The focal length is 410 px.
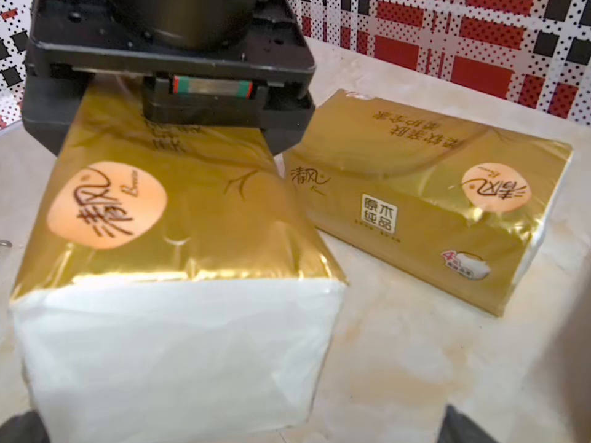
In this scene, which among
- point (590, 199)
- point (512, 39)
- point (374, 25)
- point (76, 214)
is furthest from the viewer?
point (374, 25)

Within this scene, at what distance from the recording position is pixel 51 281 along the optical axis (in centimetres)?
7.8

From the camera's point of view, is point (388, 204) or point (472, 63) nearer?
point (388, 204)

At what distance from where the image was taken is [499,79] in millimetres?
508

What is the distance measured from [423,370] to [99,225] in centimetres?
21.3

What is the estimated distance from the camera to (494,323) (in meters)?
0.27

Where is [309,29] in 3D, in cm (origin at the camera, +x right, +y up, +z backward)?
(1.8, 28.8, -66.1)

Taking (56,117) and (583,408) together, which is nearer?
(56,117)

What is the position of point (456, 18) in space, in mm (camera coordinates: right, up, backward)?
(180, 221, -502)

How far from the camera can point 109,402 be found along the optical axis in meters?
0.10

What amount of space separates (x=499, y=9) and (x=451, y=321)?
351 mm

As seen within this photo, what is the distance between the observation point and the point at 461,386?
0.25 metres

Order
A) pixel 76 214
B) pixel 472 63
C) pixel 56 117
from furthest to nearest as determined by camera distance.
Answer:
1. pixel 472 63
2. pixel 56 117
3. pixel 76 214

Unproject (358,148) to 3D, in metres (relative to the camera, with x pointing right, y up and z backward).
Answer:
(0.038, 0.044, -0.275)

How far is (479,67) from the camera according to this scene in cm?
51.4

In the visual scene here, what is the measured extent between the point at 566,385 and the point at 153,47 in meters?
0.26

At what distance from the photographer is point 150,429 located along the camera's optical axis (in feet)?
0.34

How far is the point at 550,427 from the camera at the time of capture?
0.764 feet

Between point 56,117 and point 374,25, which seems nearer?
point 56,117

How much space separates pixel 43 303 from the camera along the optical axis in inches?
3.03

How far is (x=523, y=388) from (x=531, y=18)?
365 mm

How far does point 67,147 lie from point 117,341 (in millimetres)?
61

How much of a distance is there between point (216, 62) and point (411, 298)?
0.665 feet
